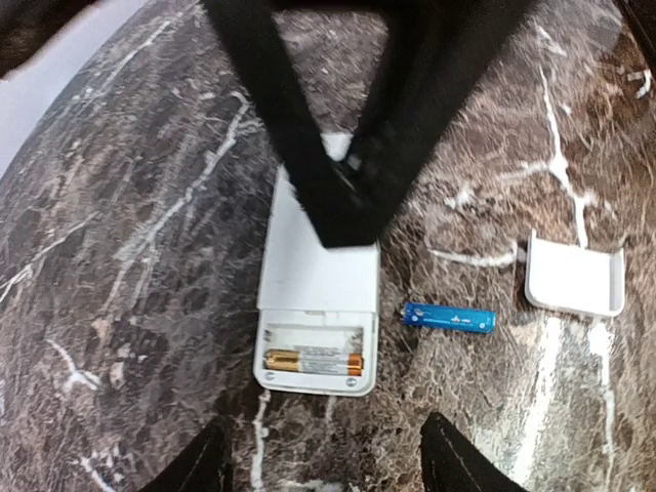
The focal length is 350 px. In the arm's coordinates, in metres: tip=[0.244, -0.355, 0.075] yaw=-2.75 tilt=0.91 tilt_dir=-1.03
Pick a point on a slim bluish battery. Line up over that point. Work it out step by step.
Slim bluish battery: at (417, 315)
Where the gripper would land: (352, 426)
Error right in the image ≈ 0.033 m
Error up in the image ≈ 0.048 m
Image right, in the arm's axes = (cos(yaw), sin(yaw)) = (cos(-2.75), sin(-2.75)) = (-0.924, -0.382)
Image up, in the arm's axes = (-sin(yaw), cos(yaw)) = (0.382, -0.924)
Move = error right × image right + error up × image up = 0.033 × (-0.924, -0.382) + 0.048 × (0.382, -0.924) = (-0.012, -0.057) m
New position = tip + move = (0.244, -0.355) + (-0.012, -0.057) = (0.232, -0.412) m
Distance to move = √((-0.012)² + (-0.057)²) = 0.058 m
Lined up already (within 0.02 m)? 0.058 ≥ 0.02, so no
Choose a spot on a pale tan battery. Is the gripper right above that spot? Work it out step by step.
Pale tan battery: at (290, 361)
Where the gripper would land: (352, 426)
Error right in the image ≈ -0.025 m
Error up in the image ≈ 0.030 m
Image right, in the arm's axes = (cos(yaw), sin(yaw)) = (cos(-2.75), sin(-2.75)) = (-0.924, -0.382)
Image up, in the arm's axes = (-sin(yaw), cos(yaw)) = (0.382, -0.924)
Move = error right × image right + error up × image up = -0.025 × (-0.924, -0.382) + 0.030 × (0.382, -0.924) = (0.035, -0.018) m
New position = tip + move = (0.244, -0.355) + (0.035, -0.018) = (0.279, -0.373) m
Distance to move = √(0.035² + (-0.018)²) = 0.039 m
Lined up (within 0.02 m)? 0.039 ≥ 0.02, so no
